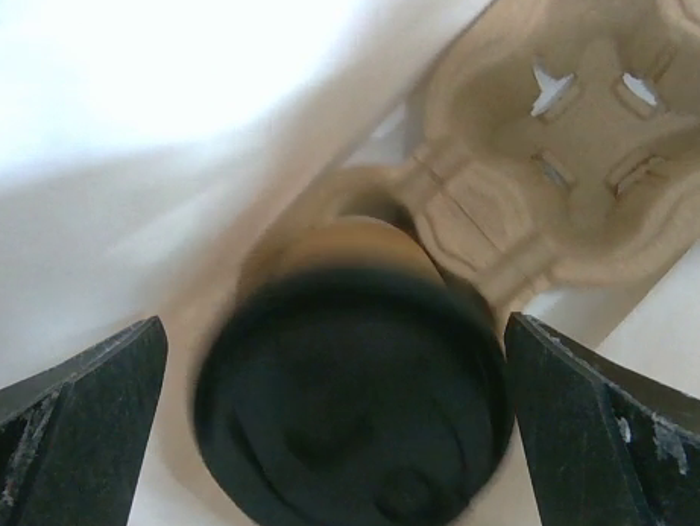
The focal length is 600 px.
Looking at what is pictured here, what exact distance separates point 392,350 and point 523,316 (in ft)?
0.104

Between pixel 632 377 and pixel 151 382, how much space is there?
101 mm

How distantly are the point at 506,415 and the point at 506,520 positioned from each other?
16.3 centimetres

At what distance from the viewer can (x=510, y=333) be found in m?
0.148

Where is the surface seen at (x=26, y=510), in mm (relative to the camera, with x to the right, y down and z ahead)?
(-46, 35, 83)

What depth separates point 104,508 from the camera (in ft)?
0.360

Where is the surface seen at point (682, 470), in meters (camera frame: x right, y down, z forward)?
(0.041, 0.026, 0.074)

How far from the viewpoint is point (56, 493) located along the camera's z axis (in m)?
0.092

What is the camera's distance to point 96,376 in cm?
10.7

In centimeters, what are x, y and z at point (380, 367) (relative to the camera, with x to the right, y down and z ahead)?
(0.7, 2.5, 14.5)

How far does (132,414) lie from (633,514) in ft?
0.311

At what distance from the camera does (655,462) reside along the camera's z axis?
8.0 centimetres

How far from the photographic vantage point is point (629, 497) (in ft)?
0.287

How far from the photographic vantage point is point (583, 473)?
103mm

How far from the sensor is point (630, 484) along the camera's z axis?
0.285 ft

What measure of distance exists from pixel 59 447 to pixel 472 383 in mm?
91

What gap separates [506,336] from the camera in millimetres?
151
